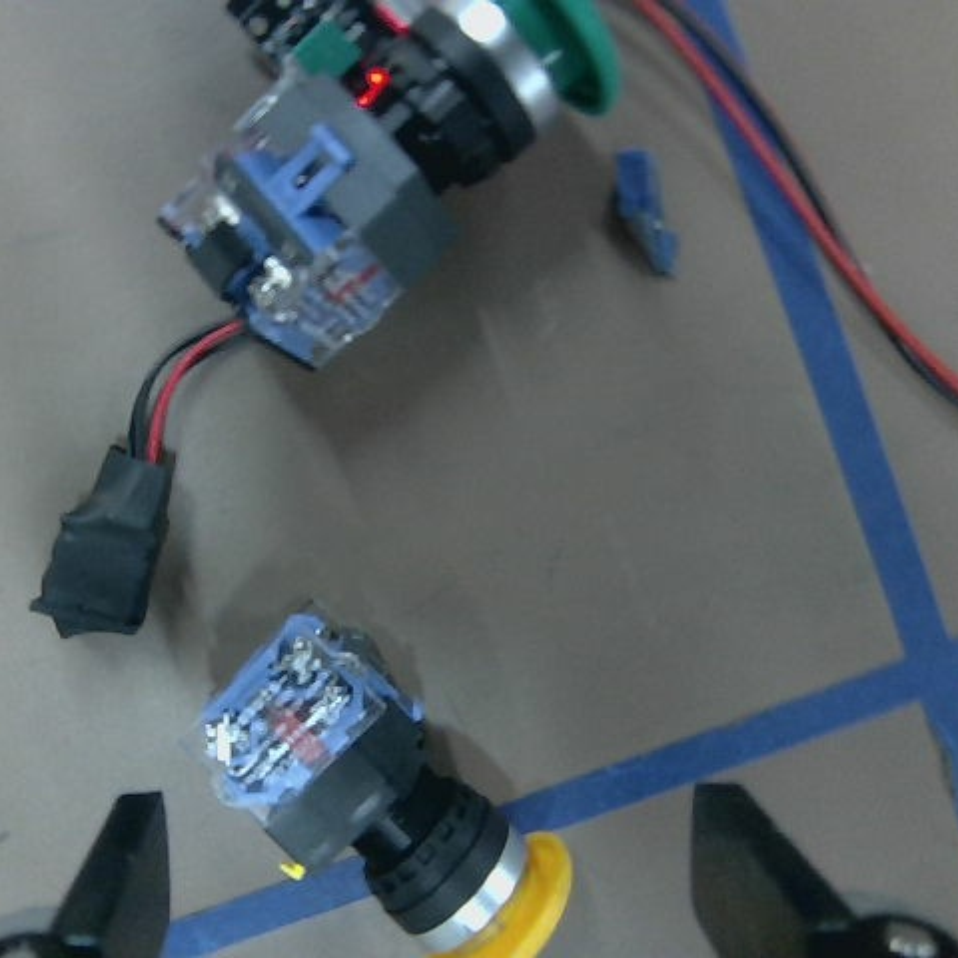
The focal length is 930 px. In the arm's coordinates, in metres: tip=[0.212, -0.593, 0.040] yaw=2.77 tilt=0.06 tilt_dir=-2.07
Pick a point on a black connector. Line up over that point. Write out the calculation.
Black connector: at (98, 577)
Going straight down, the gripper lands at: (417, 787)
Gap right in the picture ≈ -0.061 m
Gap up in the picture ≈ 0.039 m
Picture right, in the arm's axes = (cos(yaw), sin(yaw)) = (cos(2.77), sin(2.77)) = (-0.932, 0.363)
Picture up, in the arm's axes = (-sin(yaw), cos(yaw)) = (-0.363, -0.932)
Move = gap right × picture right + gap up × picture up = -0.061 × (-0.932, 0.363) + 0.039 × (-0.363, -0.932) = (0.043, -0.058) m
New position = tip + move = (0.212, -0.593) + (0.043, -0.058) = (0.255, -0.651) m
Distance to move = √(0.043² + (-0.058)²) = 0.072 m
Already lined up (within 0.02 m)? 0.072 ≥ 0.02, so no
